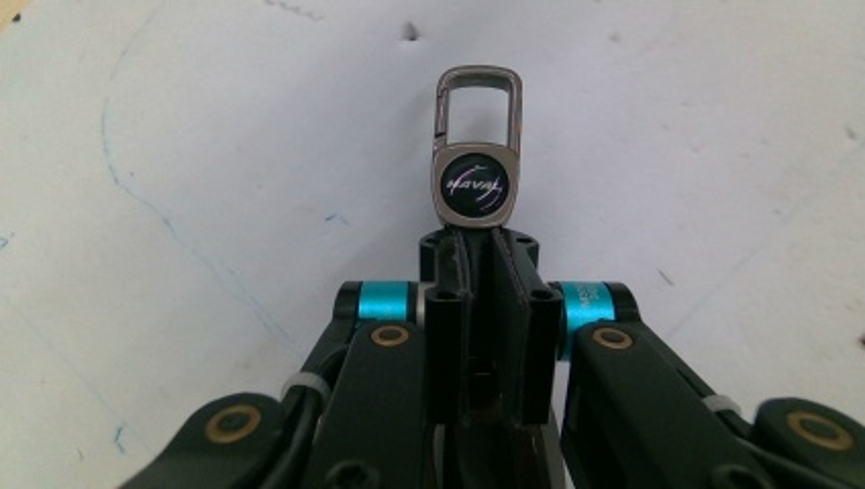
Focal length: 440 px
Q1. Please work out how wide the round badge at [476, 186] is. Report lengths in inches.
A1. Approx. 0.5 inches.

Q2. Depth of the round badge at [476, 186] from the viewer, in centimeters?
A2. Approx. 8.8 centimeters.

